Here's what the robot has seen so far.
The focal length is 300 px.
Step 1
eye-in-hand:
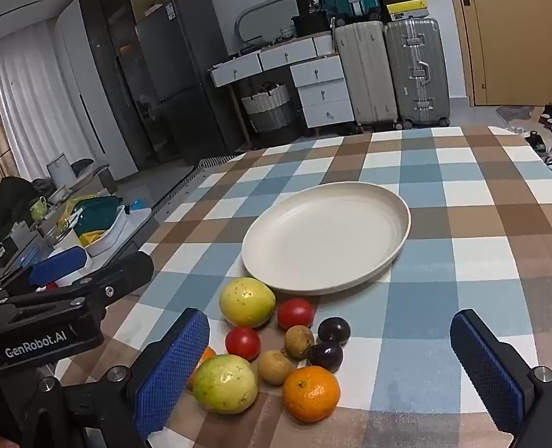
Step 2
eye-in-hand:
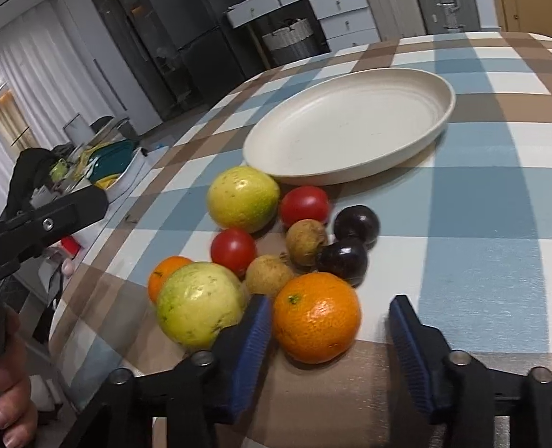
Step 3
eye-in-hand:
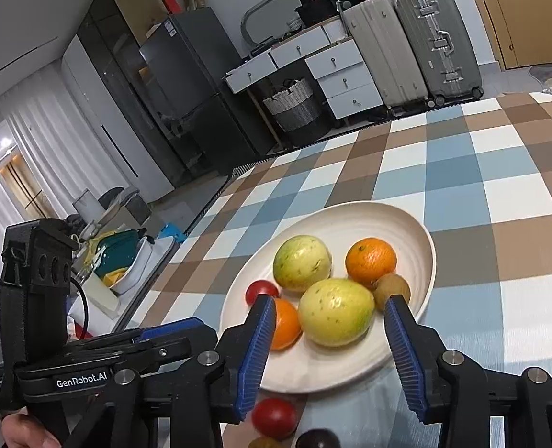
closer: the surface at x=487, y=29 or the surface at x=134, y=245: The surface at x=134, y=245.
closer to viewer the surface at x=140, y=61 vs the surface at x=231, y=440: The surface at x=231, y=440.
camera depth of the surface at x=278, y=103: 2183 mm.
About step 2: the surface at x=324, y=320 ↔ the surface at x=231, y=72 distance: 2664 mm.
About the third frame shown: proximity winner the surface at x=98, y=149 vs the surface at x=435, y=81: The surface at x=435, y=81.
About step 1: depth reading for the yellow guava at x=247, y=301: 279 mm.
